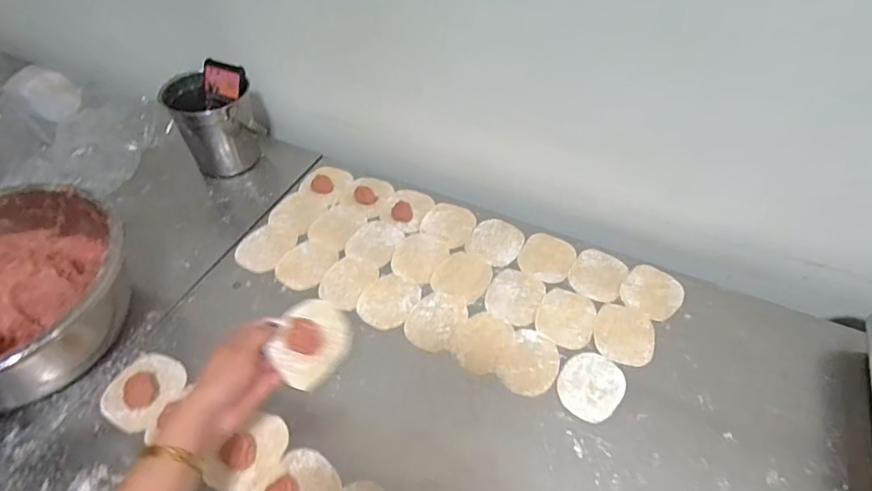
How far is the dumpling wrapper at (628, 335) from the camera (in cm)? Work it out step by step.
Opposite edges: (623, 306), (623, 365)
Actual span ≈ 7.6 cm
Apparent span = 365 - 306 = 59 px
Focal length ≈ 490 px
Distance from the camera = focal length · actual span / apparent span = 490 · 7.6 / 59 = 63.1 cm
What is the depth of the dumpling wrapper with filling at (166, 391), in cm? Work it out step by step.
Opposite edges: (174, 358), (111, 423)
Actual span ≈ 10.5 cm
Apparent span = √((174 - 111)² + (423 - 358)²) = 91 px
Distance from the camera = focal length · actual span / apparent span = 490 · 10.5 / 91 = 56.5 cm
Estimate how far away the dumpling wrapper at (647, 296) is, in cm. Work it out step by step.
Opposite edges: (625, 277), (680, 308)
Actual span ≈ 8.6 cm
Apparent span = √((680 - 625)² + (308 - 277)²) = 63 px
Distance from the camera = focal length · actual span / apparent span = 490 · 8.6 / 63 = 66.9 cm
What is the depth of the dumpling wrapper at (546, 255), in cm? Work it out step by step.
Opposite edges: (522, 246), (570, 269)
Actual span ≈ 7.8 cm
Apparent span = √((570 - 522)² + (269 - 246)²) = 53 px
Distance from the camera = focal length · actual span / apparent span = 490 · 7.8 / 53 = 72.1 cm
